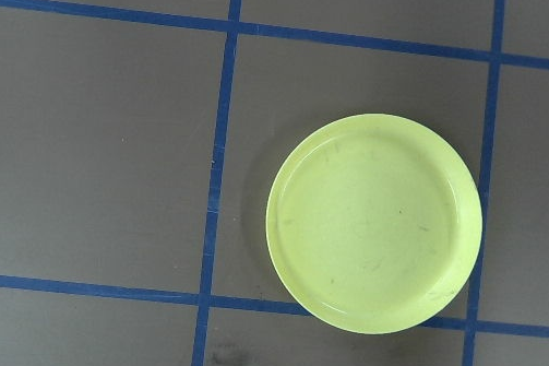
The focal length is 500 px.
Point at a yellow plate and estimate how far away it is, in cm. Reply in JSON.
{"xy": [373, 213], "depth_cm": 43.6}
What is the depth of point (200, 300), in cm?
43.4
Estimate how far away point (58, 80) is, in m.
0.428
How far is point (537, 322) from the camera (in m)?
0.446
